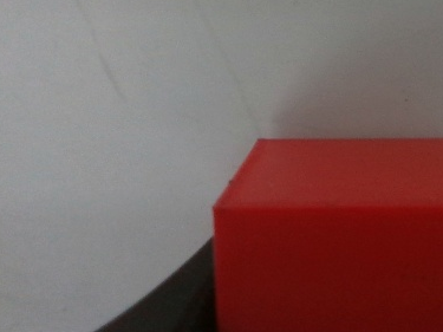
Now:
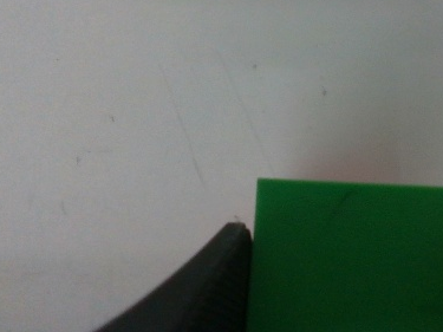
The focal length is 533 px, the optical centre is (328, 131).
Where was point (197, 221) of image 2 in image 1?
[146, 147]
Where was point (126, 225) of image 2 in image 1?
[41, 152]
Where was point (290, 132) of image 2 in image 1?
[281, 10]
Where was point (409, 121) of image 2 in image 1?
out of view
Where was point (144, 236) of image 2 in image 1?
[69, 168]
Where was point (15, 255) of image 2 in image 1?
out of view
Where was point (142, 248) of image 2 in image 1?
[68, 185]
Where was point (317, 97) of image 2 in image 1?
out of view
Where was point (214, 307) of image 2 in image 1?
on the gripper
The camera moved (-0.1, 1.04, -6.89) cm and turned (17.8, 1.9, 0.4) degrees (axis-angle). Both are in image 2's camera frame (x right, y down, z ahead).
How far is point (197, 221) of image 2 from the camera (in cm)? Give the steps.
Same point in image 1: (146, 147)
Lens distortion: small
Without the rotation = (146, 147) rotated by (-17.8, -1.9, -0.4) degrees = (115, 323)
Disparity in y = 323 − 221 = 102 px
Pixels from centre = 323 − 131 = 192 px
Depth = (focal length × move down − pixels from centre × move ahead) / disparity = (533 × 1.04 − 192 × (-6.89)) / 102 = (554.32 − (-1322.88)) / 102 = 1877.2 / 102 = 18.4 cm
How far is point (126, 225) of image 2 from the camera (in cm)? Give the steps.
Same point in image 1: (41, 152)
Lens distortion: small
Without the rotation = (41, 152) rotated by (-17.8, -1.9, -0.4) degrees = (-1, 330)
Disparity in x = -1 − 126 = -127 px
Pixels from centre = -1 − 328 = -329 px
Depth = (focal length × move right − pixels from centre × move ahead) / disparity = (533 × (-0.1) − (-329) × (-6.89)) / (-127) = (-53.3 − 2266.81) / (-127) = -2320.11 / (-127) = 18.3 cm
